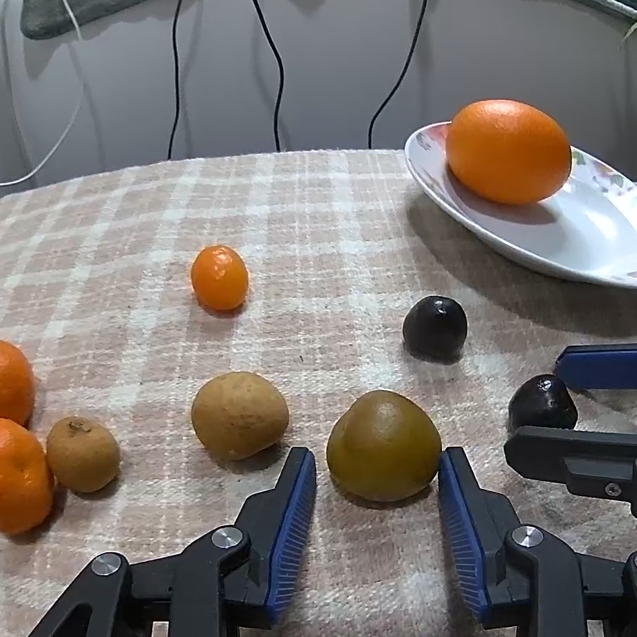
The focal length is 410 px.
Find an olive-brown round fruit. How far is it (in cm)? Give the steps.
Pixel: (383, 445)
Opposite edges: (332, 431), (438, 465)
Size in the image = sqrt((438 - 332)**2 + (465 - 431)**2) = 111 px
Real size ~ 3.2 cm
Depth = focal length * real size / size in the image = 410 * 3.2 / 111 = 11.8 cm
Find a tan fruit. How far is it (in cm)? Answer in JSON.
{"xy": [239, 414], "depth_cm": 11.3}
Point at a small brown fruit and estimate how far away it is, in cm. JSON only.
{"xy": [83, 454], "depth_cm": 10.1}
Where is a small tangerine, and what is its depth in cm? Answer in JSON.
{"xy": [219, 277], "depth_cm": 15.5}
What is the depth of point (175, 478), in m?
0.117
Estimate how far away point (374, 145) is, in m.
0.453
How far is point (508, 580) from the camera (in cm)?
6.8
